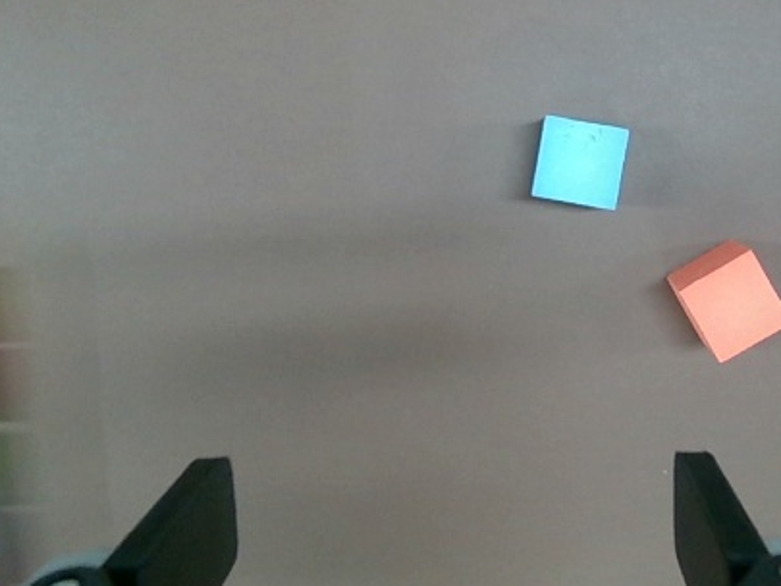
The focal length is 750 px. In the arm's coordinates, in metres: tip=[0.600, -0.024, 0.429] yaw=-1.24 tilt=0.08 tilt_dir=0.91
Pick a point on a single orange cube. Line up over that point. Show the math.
Single orange cube: at (731, 301)
Where the gripper would land: (508, 241)
Gap right in the picture ≈ 0.163 m
Gap up in the picture ≈ -0.038 m
Picture right, in the arm's axes = (cos(yaw), sin(yaw)) = (cos(-1.24), sin(-1.24)) = (0.325, -0.946)
Picture up, in the arm's axes = (-sin(yaw), cos(yaw)) = (0.946, 0.325)
Move = gap right * picture right + gap up * picture up = 0.163 * (0.325, -0.946) + (-0.038) * (0.946, 0.325) = (0.017, -0.167) m
Goal = tip + move = (0.600, -0.024) + (0.017, -0.167) = (0.617, -0.191) m
Length of the move = sqrt(0.017^2 + (-0.167)^2) = 0.168 m
Already lined up (within 0.02 m)? 0.168 >= 0.02, so no
